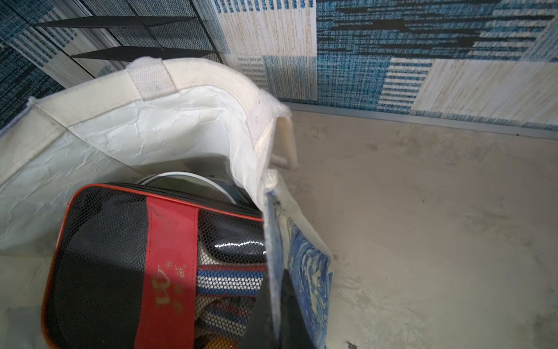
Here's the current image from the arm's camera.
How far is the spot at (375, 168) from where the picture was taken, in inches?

16

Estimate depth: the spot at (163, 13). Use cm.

45

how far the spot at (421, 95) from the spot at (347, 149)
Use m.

0.18

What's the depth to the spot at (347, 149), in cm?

43

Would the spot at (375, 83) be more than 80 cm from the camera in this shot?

No.

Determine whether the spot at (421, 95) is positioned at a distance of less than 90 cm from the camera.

Yes.

